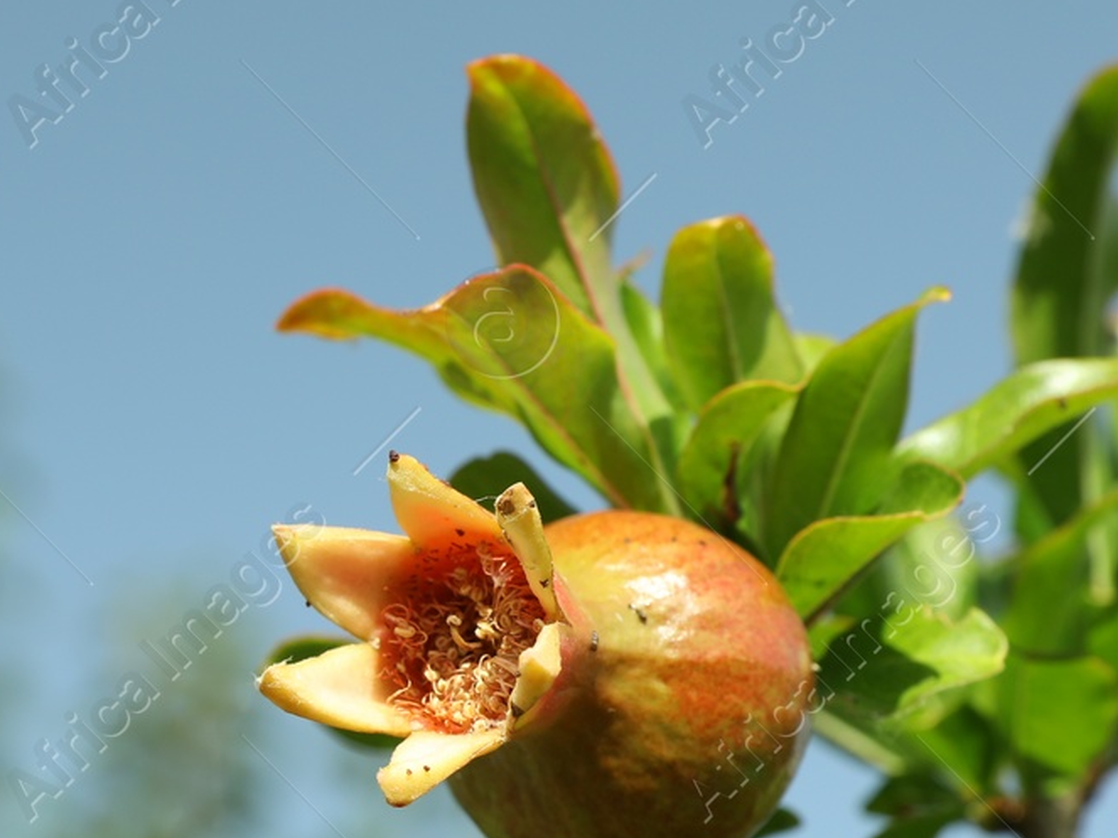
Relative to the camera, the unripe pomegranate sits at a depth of 0.25 metres.
